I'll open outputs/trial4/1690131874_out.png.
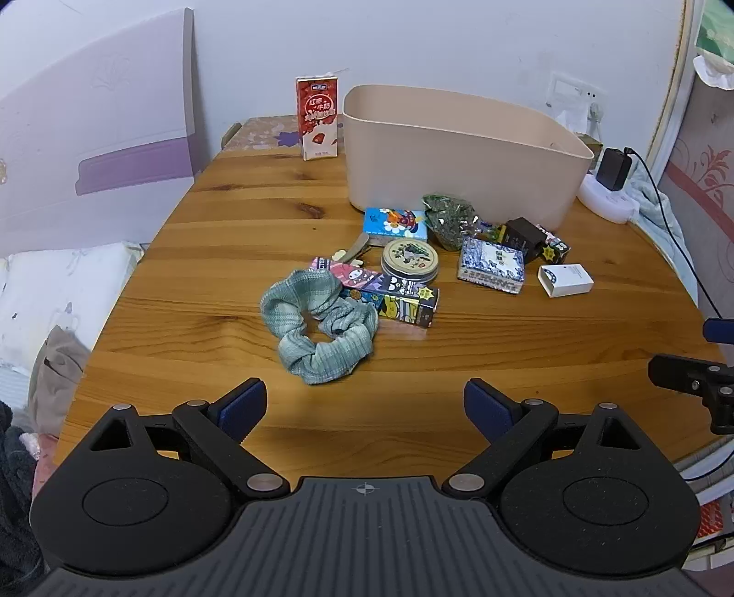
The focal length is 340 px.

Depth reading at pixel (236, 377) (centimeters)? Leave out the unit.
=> 24.1
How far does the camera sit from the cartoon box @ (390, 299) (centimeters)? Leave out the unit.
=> 27.4
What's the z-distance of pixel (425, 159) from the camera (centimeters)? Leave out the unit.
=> 31.4
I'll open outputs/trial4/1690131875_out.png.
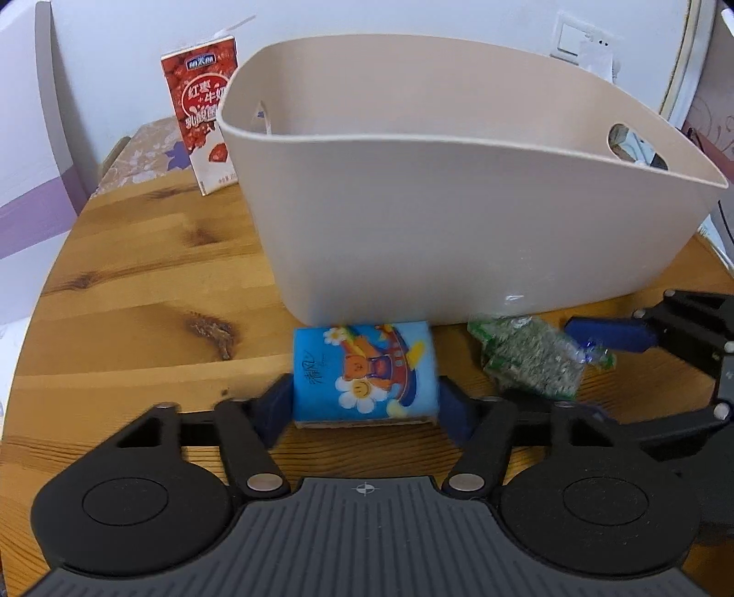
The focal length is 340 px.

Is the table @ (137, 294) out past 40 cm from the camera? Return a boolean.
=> False
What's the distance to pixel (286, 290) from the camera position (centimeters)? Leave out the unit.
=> 15.2
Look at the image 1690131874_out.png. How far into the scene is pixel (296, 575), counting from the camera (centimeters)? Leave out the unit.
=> 3.8
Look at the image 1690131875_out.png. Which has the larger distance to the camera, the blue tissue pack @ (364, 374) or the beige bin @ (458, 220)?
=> blue tissue pack
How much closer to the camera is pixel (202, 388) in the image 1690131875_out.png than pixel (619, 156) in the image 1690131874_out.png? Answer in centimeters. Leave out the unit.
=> 24.5
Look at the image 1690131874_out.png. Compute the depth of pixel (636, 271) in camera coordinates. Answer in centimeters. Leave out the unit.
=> 35.5
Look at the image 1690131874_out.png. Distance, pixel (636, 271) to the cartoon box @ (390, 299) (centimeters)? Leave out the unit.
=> 35.7
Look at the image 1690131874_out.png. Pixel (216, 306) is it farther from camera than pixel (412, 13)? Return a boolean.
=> False
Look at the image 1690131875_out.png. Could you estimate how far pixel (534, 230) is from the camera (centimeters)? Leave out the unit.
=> 11.3
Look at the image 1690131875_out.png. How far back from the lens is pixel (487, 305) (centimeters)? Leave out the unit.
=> 16.1
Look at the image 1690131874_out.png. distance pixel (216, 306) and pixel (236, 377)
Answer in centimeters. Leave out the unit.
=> 7.9
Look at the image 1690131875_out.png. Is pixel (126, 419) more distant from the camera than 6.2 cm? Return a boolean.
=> True
